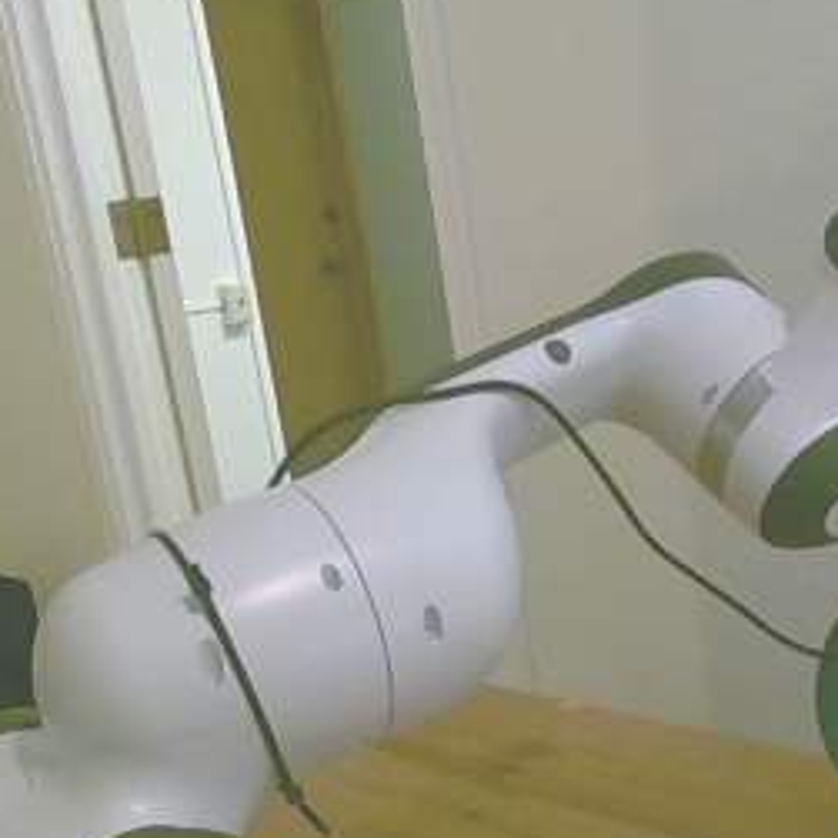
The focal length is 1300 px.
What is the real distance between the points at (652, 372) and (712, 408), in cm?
4.3
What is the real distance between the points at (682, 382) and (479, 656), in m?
0.204
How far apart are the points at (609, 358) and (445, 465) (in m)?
0.162
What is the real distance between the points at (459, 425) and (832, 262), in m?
0.190
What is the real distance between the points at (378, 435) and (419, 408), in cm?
2.9
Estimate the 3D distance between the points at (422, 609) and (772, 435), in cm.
20.8
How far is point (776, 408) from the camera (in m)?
0.606
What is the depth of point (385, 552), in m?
0.475
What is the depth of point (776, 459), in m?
0.602
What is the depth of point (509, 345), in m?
0.627
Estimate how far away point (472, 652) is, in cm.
49.9
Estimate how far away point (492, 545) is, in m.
0.501
